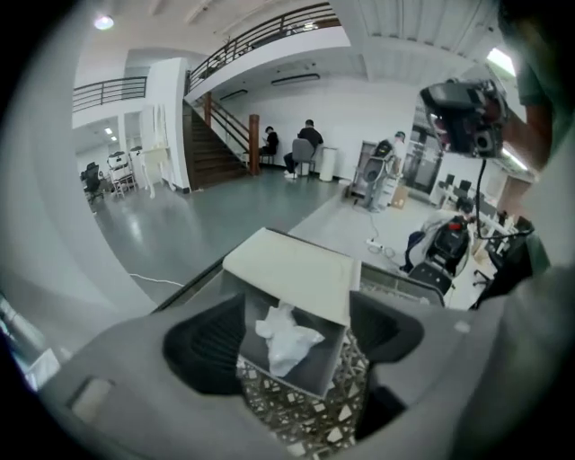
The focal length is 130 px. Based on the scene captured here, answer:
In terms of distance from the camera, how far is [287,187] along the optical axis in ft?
8.45

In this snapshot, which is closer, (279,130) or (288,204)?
(288,204)

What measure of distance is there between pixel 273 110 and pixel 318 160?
2.00 metres

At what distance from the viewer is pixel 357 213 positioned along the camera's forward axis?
2.25 meters

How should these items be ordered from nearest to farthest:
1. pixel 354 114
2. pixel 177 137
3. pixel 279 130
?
pixel 177 137 → pixel 354 114 → pixel 279 130

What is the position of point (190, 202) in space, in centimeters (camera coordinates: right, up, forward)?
(-153.6, 42.6, 176.0)

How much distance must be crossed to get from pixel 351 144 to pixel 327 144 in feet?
2.02

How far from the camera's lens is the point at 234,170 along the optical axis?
297.1 cm

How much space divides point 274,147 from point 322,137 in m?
1.39

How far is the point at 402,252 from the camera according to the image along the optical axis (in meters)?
1.47

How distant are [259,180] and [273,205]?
4.164 ft

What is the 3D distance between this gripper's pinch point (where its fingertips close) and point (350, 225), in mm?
1959

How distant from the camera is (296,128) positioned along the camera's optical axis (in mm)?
3199

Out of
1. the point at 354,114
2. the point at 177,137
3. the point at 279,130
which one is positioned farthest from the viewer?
the point at 279,130

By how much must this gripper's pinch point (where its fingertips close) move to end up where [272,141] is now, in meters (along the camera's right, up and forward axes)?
(-0.552, 2.579, 3.326)

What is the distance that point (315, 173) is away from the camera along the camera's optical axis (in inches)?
142.00

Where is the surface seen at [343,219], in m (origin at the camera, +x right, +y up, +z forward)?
(0.789, 0.170, 2.007)

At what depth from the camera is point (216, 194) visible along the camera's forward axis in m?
2.05

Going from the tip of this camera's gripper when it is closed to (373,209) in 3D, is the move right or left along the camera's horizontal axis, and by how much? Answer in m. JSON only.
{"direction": "right", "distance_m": 1.599}

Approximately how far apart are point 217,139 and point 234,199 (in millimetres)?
2230

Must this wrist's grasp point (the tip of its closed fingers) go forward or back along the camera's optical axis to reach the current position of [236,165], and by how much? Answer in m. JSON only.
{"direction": "forward", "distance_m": 2.964}

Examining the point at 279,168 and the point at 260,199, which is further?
the point at 279,168

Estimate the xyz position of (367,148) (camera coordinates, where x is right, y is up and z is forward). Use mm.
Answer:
(1794, 1947, 2704)

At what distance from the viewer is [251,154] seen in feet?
9.31

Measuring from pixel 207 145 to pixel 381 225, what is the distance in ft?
12.75

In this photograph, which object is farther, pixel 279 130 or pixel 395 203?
pixel 279 130

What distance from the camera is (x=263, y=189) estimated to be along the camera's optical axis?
2375 mm
